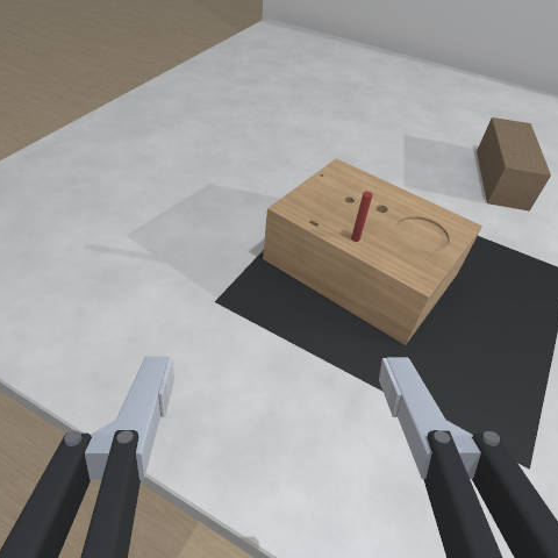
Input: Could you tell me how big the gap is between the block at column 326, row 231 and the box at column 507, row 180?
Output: about 15.7 centimeters
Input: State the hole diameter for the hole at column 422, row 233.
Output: about 5.2 centimeters
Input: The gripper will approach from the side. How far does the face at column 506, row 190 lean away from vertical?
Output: about 0°
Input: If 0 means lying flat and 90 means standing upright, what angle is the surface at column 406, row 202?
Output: about 0°
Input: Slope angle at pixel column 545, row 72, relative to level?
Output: about 90°
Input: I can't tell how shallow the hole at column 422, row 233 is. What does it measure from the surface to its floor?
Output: about 0.3 centimeters
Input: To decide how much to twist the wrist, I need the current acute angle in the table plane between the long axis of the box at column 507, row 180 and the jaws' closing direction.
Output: about 78°
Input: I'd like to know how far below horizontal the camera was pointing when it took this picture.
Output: about 46°
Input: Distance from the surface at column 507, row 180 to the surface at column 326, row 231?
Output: about 30.0 centimeters
